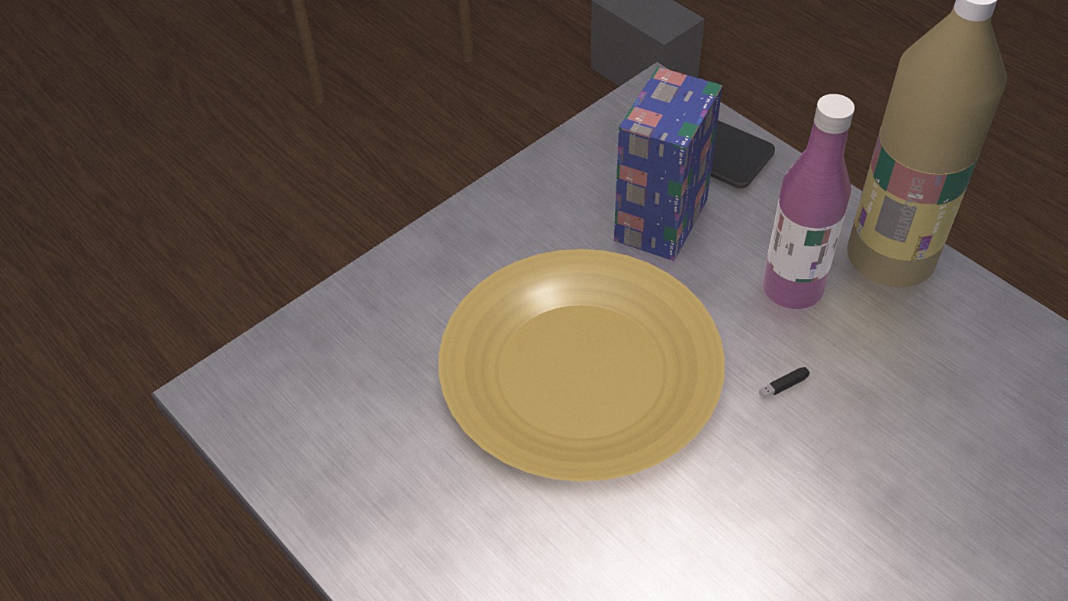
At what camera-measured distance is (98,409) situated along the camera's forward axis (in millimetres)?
2161

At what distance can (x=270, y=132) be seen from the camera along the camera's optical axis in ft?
8.66

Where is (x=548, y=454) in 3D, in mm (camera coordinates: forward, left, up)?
(979, -12, -134)

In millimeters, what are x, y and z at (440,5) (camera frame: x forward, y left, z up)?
(2929, 243, 765)

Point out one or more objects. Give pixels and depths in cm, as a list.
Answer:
- box [665,162]: 103.5 cm
- plate [581,364]: 105.0 cm

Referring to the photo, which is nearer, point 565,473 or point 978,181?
point 565,473

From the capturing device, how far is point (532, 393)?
1031 mm

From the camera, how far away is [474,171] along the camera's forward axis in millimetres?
2540

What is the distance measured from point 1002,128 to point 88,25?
2.27 meters

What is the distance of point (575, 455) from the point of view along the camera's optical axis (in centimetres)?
98.0

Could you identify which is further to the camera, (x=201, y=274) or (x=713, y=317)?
(x=201, y=274)

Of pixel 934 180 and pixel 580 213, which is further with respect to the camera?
pixel 580 213

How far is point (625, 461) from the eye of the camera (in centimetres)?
96.7

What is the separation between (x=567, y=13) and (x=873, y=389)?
6.722 feet

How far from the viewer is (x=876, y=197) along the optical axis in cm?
104.3

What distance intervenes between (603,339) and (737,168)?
0.27 metres

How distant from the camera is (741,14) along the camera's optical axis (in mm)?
2872

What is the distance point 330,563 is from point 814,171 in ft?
1.72
